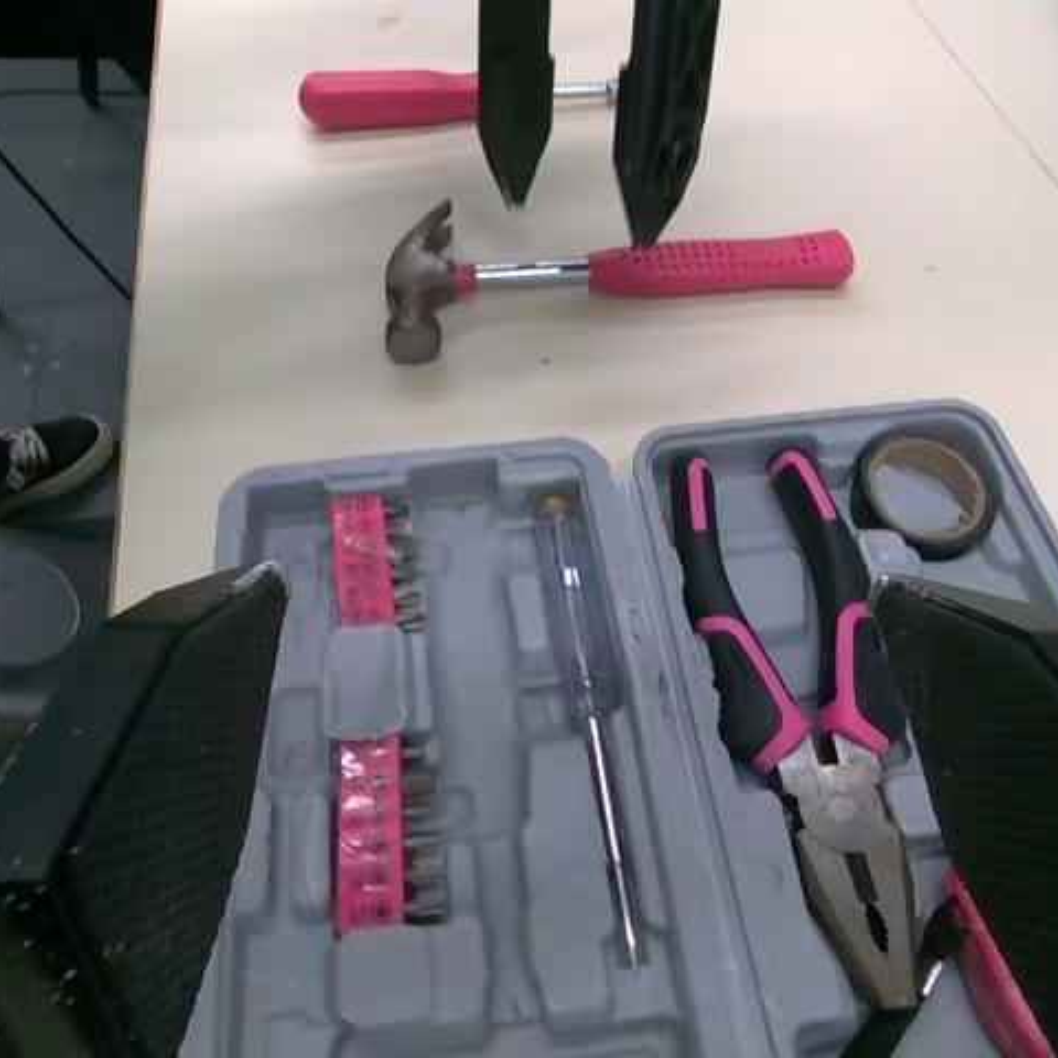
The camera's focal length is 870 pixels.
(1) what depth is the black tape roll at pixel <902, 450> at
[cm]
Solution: roughly 27.0 centimeters
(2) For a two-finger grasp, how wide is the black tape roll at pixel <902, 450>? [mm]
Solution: roughly 42 millimeters
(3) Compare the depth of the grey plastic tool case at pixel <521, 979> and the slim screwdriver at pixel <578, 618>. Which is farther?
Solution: the slim screwdriver
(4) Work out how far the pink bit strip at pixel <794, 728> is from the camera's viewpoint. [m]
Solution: roughly 0.215 meters
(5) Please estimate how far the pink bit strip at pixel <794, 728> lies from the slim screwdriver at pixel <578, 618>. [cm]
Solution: roughly 6.3 centimeters
